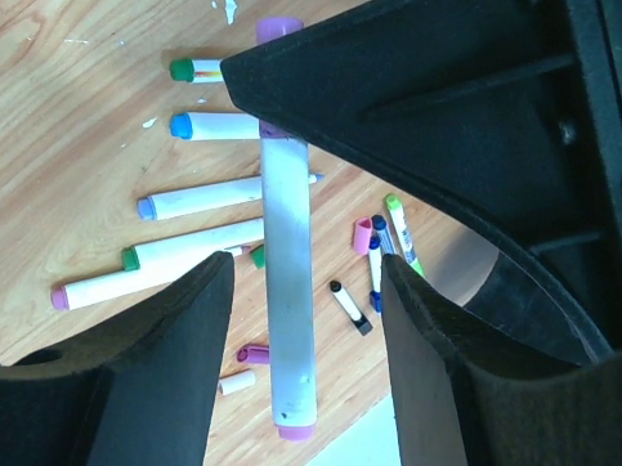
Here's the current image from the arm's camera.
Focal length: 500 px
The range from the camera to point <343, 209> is 355 mm.
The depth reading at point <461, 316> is 96 mm.
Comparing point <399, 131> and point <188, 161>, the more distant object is point <188, 161>.
